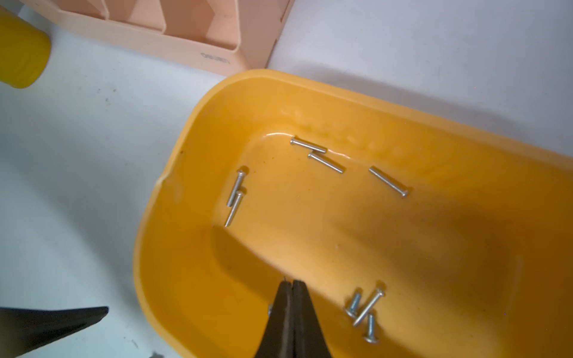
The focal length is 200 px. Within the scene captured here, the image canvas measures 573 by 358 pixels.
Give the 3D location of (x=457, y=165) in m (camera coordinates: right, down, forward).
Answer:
(0.103, -0.007, 0.121)

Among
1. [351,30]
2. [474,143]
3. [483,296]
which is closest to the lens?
[474,143]

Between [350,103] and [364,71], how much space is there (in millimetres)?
86

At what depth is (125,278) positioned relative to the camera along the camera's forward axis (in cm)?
20.2

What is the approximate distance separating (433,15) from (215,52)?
0.190m

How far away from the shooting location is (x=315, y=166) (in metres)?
0.171

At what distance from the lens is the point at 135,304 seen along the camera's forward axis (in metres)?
0.195

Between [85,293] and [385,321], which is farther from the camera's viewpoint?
[85,293]

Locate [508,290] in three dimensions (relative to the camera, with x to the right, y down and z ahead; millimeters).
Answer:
(145, 69, 131)

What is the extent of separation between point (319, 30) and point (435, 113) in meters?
0.127

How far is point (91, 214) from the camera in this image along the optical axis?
225 mm

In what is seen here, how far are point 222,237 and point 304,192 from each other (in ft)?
0.277

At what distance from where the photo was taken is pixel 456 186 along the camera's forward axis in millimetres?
136

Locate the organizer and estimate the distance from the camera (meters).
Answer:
(185, 46), 0.181 meters

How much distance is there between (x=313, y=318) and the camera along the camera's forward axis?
71 mm

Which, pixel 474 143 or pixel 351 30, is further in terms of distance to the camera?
pixel 351 30

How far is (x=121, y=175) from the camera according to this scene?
0.731 feet

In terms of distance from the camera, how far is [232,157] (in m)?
0.181
